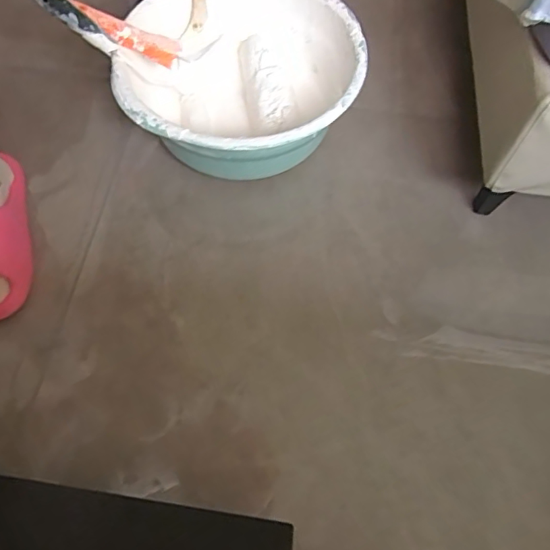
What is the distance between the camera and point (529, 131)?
53.5 centimetres

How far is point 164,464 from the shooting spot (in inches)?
23.37

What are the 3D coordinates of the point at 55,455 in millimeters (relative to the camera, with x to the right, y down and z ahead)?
(-252, 206, 595)

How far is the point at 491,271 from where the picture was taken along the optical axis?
2.423 ft

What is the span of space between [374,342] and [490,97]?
0.350 metres

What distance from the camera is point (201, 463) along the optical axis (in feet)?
1.931

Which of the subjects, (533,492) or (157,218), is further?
(157,218)

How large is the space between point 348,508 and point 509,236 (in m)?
0.434

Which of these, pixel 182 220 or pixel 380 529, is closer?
pixel 380 529

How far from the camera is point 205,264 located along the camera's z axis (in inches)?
27.39

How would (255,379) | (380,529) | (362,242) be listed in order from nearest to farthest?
(380,529) < (255,379) < (362,242)

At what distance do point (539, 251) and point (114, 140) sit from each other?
0.654m

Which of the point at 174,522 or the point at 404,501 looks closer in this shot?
the point at 174,522

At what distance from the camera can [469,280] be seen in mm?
719

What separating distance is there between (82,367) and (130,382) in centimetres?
6.5

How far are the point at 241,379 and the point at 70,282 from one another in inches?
10.51

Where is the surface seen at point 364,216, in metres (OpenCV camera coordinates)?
(0.129, -0.085, 0.726)

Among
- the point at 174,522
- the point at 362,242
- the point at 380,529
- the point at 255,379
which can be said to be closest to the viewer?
the point at 174,522

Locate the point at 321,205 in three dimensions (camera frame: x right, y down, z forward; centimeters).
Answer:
(6.9, -10.3, 73.9)

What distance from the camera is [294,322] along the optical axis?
645mm

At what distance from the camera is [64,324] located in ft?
2.154

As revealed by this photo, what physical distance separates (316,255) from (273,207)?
10.3 centimetres

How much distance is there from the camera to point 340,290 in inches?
26.30
